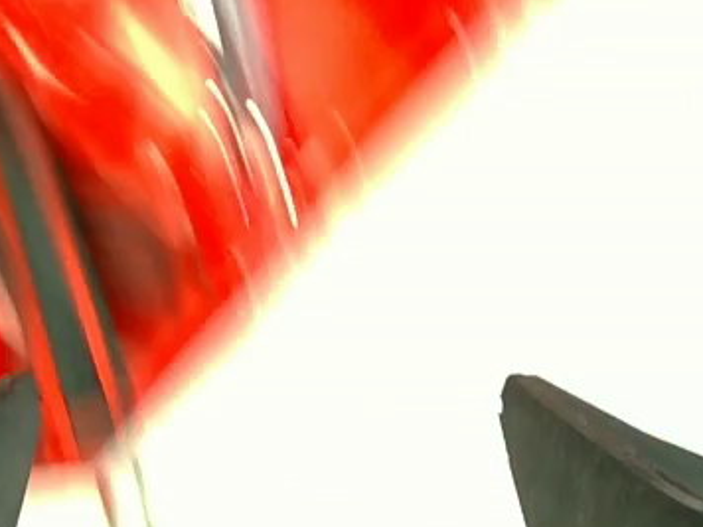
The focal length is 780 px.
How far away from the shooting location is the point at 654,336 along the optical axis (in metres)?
0.403

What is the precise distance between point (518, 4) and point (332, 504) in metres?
0.241

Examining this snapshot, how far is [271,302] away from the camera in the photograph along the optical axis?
13.34 inches

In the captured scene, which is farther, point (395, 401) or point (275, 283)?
point (395, 401)

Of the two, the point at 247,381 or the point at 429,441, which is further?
the point at 429,441

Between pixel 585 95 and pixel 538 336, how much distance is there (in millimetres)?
114

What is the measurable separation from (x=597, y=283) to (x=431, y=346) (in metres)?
0.088

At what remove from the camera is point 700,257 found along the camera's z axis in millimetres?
400

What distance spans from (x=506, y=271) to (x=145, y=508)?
199 millimetres

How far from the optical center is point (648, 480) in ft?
0.310

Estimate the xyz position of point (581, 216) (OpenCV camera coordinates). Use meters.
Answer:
(0.107, -0.022, 0.375)

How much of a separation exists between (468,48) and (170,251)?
0.151 meters

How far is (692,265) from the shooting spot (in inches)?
15.73

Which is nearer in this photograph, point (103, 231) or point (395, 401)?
point (103, 231)

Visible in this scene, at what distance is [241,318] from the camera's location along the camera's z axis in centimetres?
33.4

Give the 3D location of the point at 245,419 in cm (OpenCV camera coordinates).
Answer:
(-4.8, 7.1, 34.8)

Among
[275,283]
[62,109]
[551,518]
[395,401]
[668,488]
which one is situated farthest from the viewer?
[395,401]

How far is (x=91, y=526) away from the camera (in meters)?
0.338

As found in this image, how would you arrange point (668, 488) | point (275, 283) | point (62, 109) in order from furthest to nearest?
point (275, 283) > point (62, 109) > point (668, 488)

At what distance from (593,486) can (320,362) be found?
0.247m

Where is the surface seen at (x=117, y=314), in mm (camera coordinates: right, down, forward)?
(-91, 20, 295)

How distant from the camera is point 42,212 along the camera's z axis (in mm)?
282

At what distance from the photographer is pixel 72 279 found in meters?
0.286
